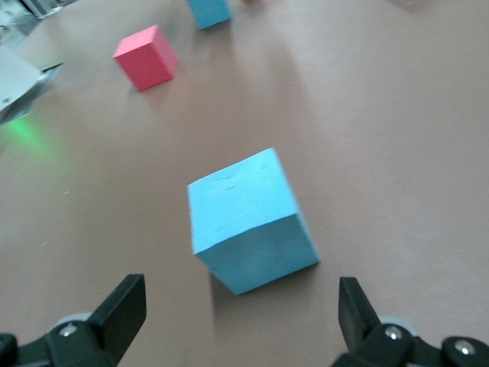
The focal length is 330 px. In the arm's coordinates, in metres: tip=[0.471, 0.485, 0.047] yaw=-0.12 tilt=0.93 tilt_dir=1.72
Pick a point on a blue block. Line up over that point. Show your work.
Blue block: pixel (252, 241)
Spot straight below the gripper: (280, 320)
Gap right in the picture ≈ 0.001 m
Gap up in the picture ≈ 0.028 m
Picture right, in the arm's axes = (cos(yaw), sin(yaw)) = (cos(-0.12), sin(-0.12)) = (0.993, -0.120)
Picture up, in the arm's axes = (-sin(yaw), cos(yaw)) = (0.120, 0.993)
Move = gap right × picture right + gap up × picture up = 0.001 × (0.993, -0.120) + 0.028 × (0.120, 0.993) = (0.004, 0.028) m
Target = tip + move = (0.471, 0.485) + (0.004, 0.028) = (0.475, 0.513) m
Distance to move = √(0.004² + 0.028²) = 0.028 m
Lined up already (within 0.02 m)? 0.028 ≥ 0.02, so no
